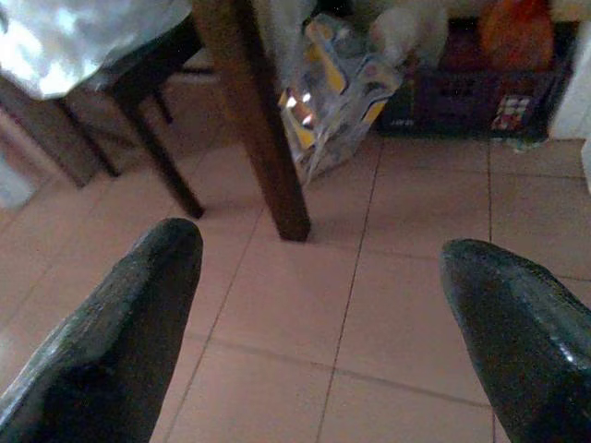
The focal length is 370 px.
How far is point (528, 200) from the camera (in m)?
0.859
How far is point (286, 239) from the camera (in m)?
0.924
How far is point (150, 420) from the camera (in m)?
0.070
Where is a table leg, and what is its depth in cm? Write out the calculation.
Position in the image: (263, 138)
Edges: (233, 125), (278, 110)
Size in the image = sqrt((278 - 233)^2 + (125 - 110)^2) = 47 px
Real size ≈ 8.6 cm
Depth = focal length * real size / size in the image = 370 * 8.6 / 47 = 67.7 cm
